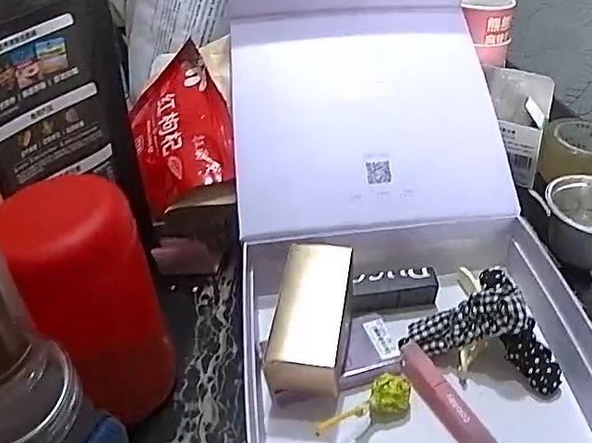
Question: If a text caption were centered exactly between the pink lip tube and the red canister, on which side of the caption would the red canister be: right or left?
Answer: left

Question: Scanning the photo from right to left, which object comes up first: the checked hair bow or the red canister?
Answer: the checked hair bow

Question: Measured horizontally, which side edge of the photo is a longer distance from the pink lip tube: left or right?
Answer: left

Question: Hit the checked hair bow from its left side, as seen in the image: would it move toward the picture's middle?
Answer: no

